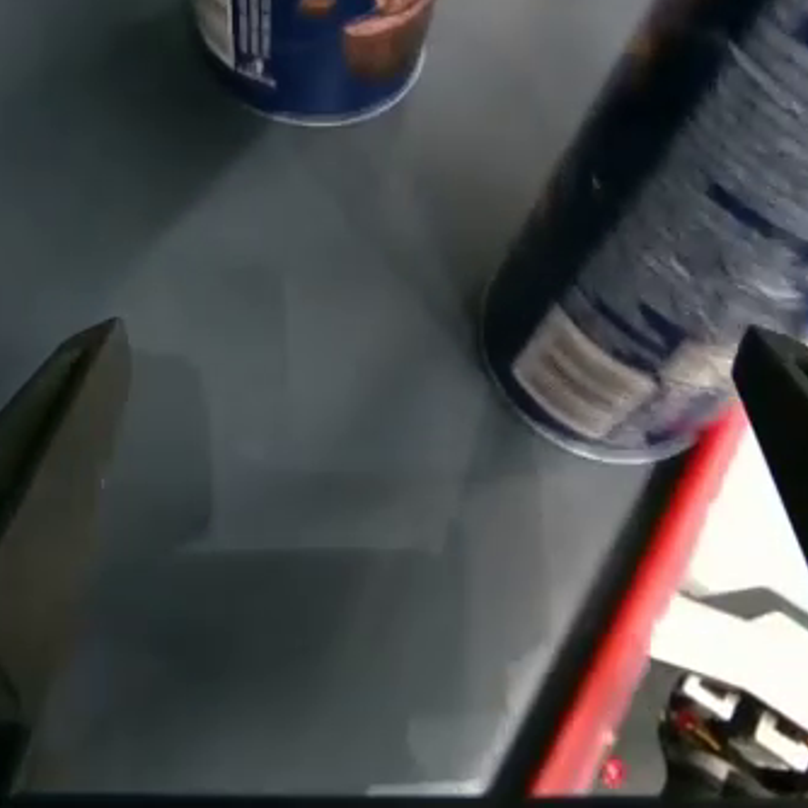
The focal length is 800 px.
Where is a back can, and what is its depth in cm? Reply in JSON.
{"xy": [320, 25], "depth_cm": 18.9}
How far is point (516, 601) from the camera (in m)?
0.18
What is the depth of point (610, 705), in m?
0.18
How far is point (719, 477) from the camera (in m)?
0.20
